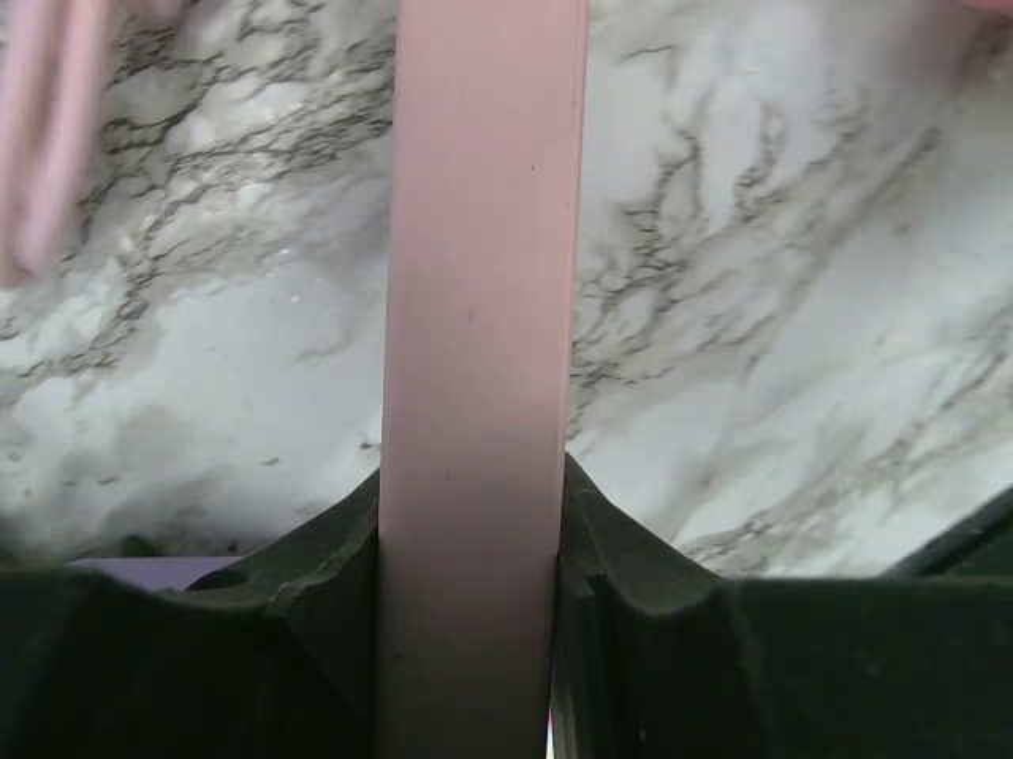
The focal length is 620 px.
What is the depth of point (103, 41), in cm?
15.6
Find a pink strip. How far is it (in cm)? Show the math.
Position in the image: (491, 70)
Edges: (387, 375), (567, 382)
Span in pixels = sqrt((567 - 387)^2 + (382 - 375)^2) = 180 px
Physical span ≈ 2.6 cm
Depth = focal length * physical span / span in pixels = 620 * 2.6 / 180 = 9.0 cm
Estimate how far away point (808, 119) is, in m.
0.191
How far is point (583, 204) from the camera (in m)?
0.192
